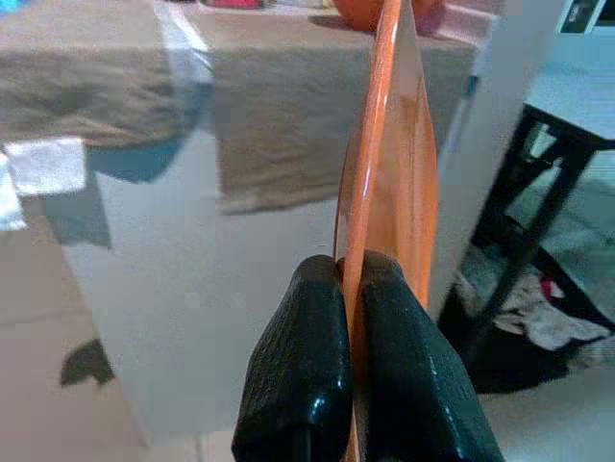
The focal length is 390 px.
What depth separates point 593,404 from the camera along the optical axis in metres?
0.89

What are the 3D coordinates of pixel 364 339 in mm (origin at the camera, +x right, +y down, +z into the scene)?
(10, 19, 69)

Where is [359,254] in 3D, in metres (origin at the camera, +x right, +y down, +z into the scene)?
(0.010, 0.005, 0.079)

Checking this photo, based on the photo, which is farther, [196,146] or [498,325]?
[498,325]

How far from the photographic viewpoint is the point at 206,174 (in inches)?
18.76

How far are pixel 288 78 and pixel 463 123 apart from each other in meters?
0.27

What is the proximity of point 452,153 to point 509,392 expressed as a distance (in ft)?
2.13

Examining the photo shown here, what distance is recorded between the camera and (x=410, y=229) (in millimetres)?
184

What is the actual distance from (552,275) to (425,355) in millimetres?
1088

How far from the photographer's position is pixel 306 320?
2.61 inches

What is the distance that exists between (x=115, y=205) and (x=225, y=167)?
0.14 m

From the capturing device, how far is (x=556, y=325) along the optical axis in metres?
0.87

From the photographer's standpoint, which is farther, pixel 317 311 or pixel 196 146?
pixel 196 146

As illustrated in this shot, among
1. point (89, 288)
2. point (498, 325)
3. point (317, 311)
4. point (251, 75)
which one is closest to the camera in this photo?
point (317, 311)

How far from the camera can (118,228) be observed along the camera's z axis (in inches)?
19.06

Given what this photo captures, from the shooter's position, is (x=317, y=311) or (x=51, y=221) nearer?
(x=317, y=311)

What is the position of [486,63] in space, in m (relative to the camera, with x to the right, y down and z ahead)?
(0.226, -0.214, 0.496)

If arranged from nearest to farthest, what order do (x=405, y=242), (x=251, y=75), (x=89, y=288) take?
(x=405, y=242), (x=251, y=75), (x=89, y=288)

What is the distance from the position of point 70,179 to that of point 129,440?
1.951 ft

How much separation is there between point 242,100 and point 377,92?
377mm

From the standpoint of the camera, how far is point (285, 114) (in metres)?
0.45

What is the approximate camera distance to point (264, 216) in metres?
0.54

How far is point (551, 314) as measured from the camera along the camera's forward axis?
2.845ft
